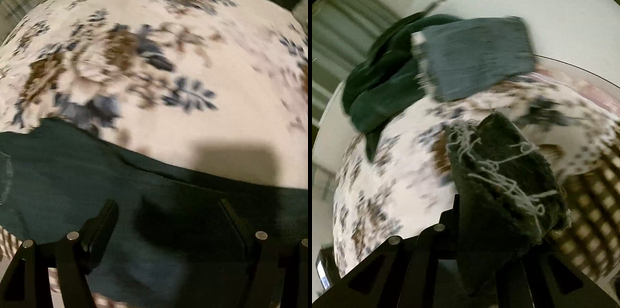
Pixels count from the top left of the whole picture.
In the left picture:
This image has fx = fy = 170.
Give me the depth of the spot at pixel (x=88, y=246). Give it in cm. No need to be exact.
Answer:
7
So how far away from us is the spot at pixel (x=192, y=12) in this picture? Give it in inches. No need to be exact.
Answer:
10
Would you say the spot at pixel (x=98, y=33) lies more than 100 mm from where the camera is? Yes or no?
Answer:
yes
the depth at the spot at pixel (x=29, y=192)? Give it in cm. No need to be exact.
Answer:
19
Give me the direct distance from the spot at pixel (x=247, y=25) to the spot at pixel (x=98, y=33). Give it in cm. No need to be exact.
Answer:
30
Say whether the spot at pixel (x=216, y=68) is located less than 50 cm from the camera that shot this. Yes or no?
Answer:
yes
